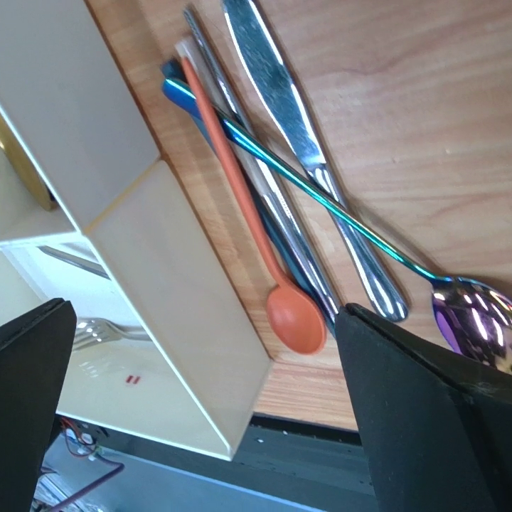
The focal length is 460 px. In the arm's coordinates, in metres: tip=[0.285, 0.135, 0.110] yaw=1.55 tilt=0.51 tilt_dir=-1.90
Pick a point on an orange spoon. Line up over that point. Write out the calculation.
Orange spoon: pixel (294, 318)
Spot straight below the gripper: (294, 176)
Offset right in the image ≈ 0.012 m
Offset up in the image ≈ -0.092 m
Image right, in the arm's axes = (cos(yaw), sin(yaw)) = (cos(1.55), sin(1.55)) = (0.021, 1.000)
Image up, in the arm's axes = (-sin(yaw), cos(yaw)) = (-1.000, 0.021)
Move = offset right · image right + offset up · image up = 0.012 · (0.021, 1.000) + (-0.092) · (-1.000, 0.021) = (0.092, 0.010) m
Goal = tip + move = (0.285, 0.135) + (0.092, 0.010) = (0.377, 0.145) m
Distance to move = √(0.092² + 0.010²) = 0.093 m
Lined up before the move (within 0.02 m)? 0.093 ≥ 0.02, so no
